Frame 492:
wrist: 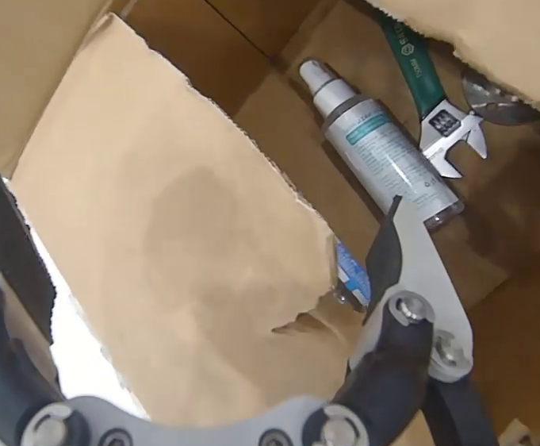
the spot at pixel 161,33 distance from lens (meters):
0.206
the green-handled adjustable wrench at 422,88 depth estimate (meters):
0.265
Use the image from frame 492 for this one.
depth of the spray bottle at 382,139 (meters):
0.252
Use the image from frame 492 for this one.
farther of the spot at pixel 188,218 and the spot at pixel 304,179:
spot at pixel 304,179
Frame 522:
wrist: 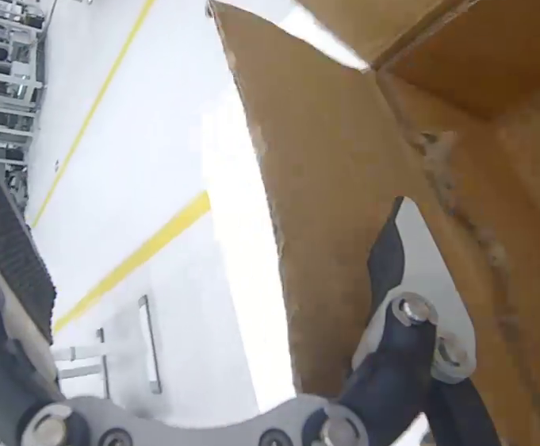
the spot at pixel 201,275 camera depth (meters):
1.655
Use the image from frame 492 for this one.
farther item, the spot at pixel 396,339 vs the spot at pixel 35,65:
spot at pixel 35,65
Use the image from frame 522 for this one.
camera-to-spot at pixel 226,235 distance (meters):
0.572
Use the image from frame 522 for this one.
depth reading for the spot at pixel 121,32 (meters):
2.399
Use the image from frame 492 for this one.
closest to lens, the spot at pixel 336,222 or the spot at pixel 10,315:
spot at pixel 10,315
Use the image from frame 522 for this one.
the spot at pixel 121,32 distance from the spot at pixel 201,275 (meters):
1.872
